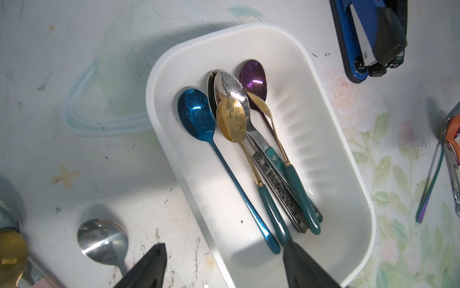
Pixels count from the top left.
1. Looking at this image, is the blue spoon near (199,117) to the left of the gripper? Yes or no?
yes
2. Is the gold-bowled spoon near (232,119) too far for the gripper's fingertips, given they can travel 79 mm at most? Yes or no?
yes
